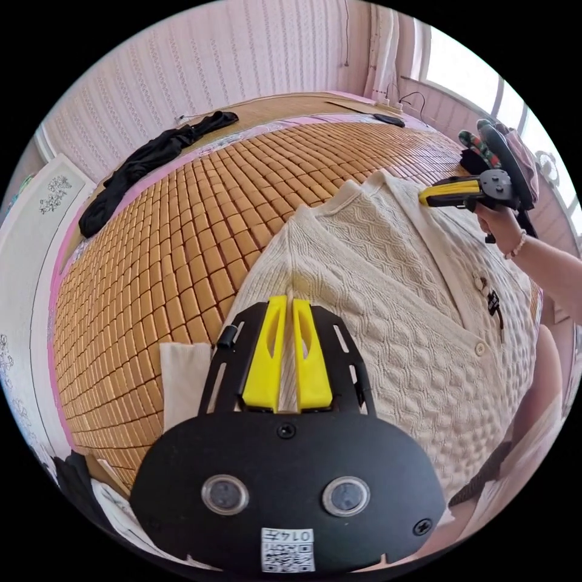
[INFO] point (244, 417) distance from lens (millimetres): 48
[INFO] point (234, 433) distance from lens (millimetres): 43
[INFO] point (339, 372) distance from lens (millimetres): 71
[INFO] point (314, 427) distance from lens (millimetres): 46
[INFO] point (276, 436) distance from lens (millimetres): 43
